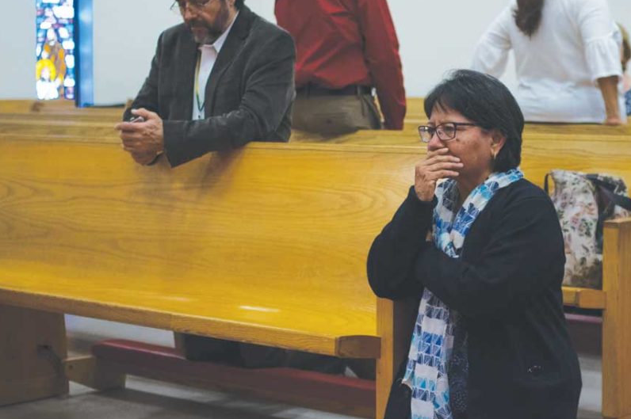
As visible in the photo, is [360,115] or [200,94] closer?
[200,94]

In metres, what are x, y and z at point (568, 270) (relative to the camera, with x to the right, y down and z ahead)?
(0.80, 0.19, 6.66)

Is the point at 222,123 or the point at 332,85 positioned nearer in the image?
the point at 222,123

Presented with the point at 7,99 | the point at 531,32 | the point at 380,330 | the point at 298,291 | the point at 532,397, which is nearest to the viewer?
the point at 532,397

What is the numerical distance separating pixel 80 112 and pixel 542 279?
944 centimetres

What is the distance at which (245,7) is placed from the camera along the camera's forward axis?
7050mm

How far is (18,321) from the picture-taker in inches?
288

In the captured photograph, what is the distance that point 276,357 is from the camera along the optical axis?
272 inches

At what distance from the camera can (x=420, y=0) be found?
19.1m

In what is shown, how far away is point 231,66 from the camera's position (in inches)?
269

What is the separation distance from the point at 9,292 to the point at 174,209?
0.63 meters

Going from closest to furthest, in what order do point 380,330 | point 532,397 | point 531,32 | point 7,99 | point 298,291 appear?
point 532,397 → point 380,330 → point 298,291 → point 531,32 → point 7,99

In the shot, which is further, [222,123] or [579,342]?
[579,342]

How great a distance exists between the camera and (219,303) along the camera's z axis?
6078 millimetres

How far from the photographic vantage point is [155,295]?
6.34 m

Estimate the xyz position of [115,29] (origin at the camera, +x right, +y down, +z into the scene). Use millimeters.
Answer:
(-1781, -1601, 18701)

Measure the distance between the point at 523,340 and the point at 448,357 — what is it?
17cm

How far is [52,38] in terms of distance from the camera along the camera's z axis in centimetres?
1872

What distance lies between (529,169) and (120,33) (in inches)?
465

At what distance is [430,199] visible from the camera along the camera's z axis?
13.7ft

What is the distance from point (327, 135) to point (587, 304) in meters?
2.62

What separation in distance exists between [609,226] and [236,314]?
1.29m

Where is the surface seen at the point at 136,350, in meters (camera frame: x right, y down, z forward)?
(-0.62, 0.49, 7.29)
